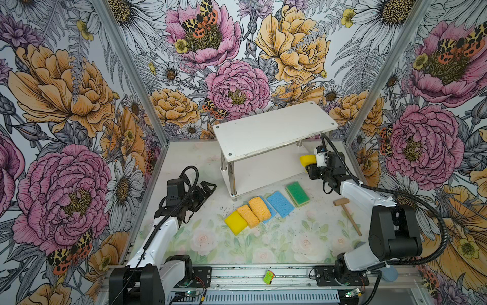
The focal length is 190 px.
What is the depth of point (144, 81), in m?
0.983
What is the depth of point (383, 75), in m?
0.936
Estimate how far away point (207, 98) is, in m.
1.063
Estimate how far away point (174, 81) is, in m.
0.986
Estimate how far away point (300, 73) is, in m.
0.959
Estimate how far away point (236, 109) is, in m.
1.114
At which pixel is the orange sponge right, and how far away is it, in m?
(259, 208), 0.896 m
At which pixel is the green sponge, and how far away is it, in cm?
(300, 198), 93.6 cm
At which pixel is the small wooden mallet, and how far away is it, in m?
(339, 201), 0.953 m
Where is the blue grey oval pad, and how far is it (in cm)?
(390, 274), 74.7 cm
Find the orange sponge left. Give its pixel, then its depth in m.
(251, 221), 0.872 m
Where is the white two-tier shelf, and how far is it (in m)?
(257, 152), 0.726 m
